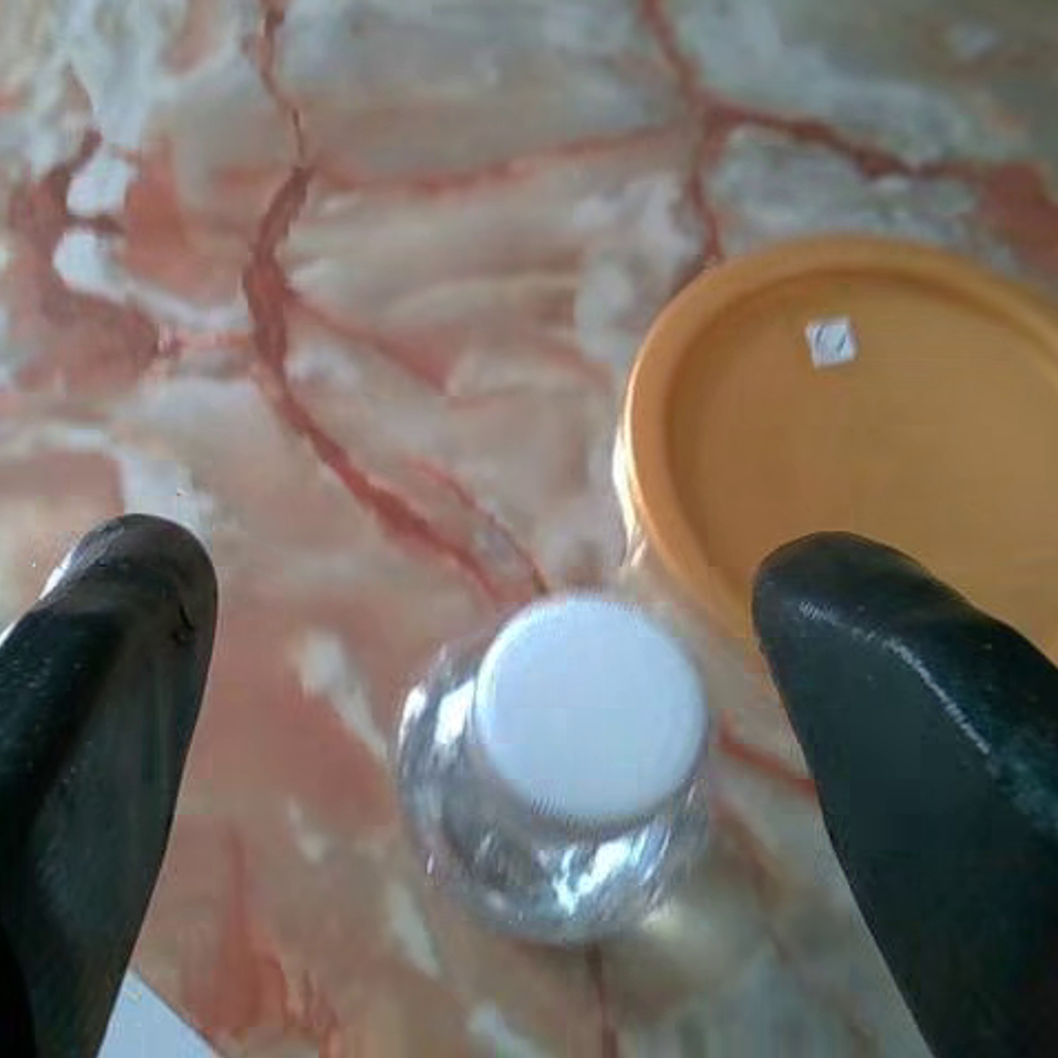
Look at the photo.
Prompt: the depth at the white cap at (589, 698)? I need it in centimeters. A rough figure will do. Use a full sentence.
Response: The distance between the lens and the white cap at (589, 698) is 10 centimeters.

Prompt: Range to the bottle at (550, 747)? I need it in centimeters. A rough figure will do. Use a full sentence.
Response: Relative to the camera, the bottle at (550, 747) sits at a depth of 10 centimeters.

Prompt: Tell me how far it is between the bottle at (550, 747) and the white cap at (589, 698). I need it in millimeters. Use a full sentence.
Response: distance from the bottle at (550, 747) to the white cap at (589, 698) is roughly 7 millimeters

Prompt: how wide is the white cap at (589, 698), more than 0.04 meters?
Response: No

